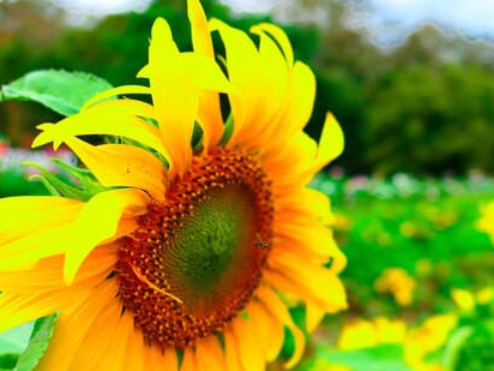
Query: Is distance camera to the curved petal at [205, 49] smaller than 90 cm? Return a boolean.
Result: true
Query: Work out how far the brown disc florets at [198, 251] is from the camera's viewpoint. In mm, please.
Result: roughly 591 mm
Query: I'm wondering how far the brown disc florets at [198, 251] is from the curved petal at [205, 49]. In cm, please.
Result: roughly 11.3 cm
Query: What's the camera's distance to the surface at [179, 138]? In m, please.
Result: roughly 0.544 m
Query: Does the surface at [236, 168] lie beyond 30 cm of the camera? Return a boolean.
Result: true
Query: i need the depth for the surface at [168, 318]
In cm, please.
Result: roughly 57.4 cm
